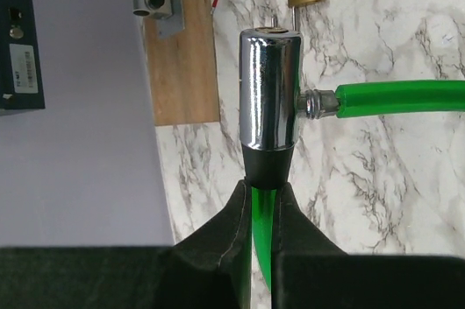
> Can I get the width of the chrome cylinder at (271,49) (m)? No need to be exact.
Roughly 0.02 meters.
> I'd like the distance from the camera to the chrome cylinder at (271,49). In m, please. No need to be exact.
Roughly 0.11 meters.
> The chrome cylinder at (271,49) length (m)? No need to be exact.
Roughly 0.04 meters.
